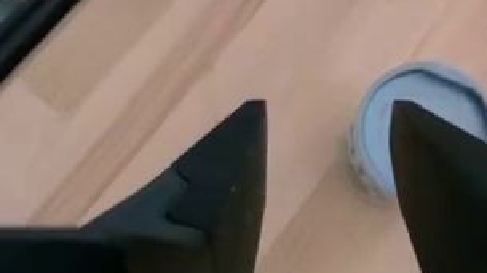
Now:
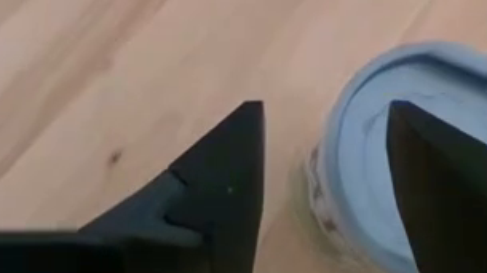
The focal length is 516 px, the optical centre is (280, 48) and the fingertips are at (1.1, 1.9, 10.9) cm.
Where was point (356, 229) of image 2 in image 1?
[377, 175]
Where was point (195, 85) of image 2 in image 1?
[271, 80]
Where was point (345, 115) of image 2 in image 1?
[369, 109]
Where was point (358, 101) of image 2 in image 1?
[377, 100]
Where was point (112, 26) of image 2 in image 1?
[211, 40]
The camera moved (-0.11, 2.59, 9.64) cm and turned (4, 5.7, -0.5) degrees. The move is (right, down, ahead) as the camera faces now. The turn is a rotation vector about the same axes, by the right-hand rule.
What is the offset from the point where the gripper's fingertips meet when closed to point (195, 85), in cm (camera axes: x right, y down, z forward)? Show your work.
Same point in image 1: (271, 80)
Lens distortion: small
Without the rotation = (271, 80) rotated by (-4, -5.7, 0.5) degrees = (219, 116)
Disparity in y = 116 - 85 = 31 px
Pixels from centre = 116 - 48 = 68 px
Depth = (focal length * move down - pixels from centre * move ahead) / disparity = (516 * 2.59 - 68 * 9.64) / 31 = (1336.44 - 655.52) / 31 = 680.92 / 31 = 22.0 cm
Right of the camera = (x - centre x) * depth / focal length = (195 - 280) * 22.0 / 516 = -3.6 cm
Down from the camera = (y - centre y) * depth / focal length = (85 - 48) * 22.0 / 516 = 1.6 cm
Offset = (right, down, depth) - fingertips = (-3.6, 1.6, 22.0) - (1.1, 1.9, 10.9) = (-4.7, -0.3, 11.1) cm
Between the fingers? no
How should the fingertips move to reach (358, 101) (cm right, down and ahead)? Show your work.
Same point in image 1: (377, 100)
Lens distortion: small
Without the rotation = (377, 100) rotated by (-4, -5.7, 0.5) degrees = (325, 136)
Disparity in y = 136 - 101 = 35 px
Pixels from centre = 136 - 48 = 88 px
Depth = (focal length * move down - pixels from centre * move ahead) / disparity = (516 * 2.59 - 88 * 9.64) / 35 = (1336.44 - 848.32) / 35 = 488.12 / 35 = 13.9 cm
Right of the camera = (x - centre x) * depth / focal length = (358 - 280) * 13.9 / 516 = 2.1 cm
Down from the camera = (y - centre y) * depth / focal length = (101 - 48) * 13.9 / 516 = 1.4 cm
Offset = (right, down, depth) - fingertips = (2.1, 1.4, 13.9) - (1.1, 1.9, 10.9) = (1.0, -0.5, 3.0) cm
Between the fingers? no
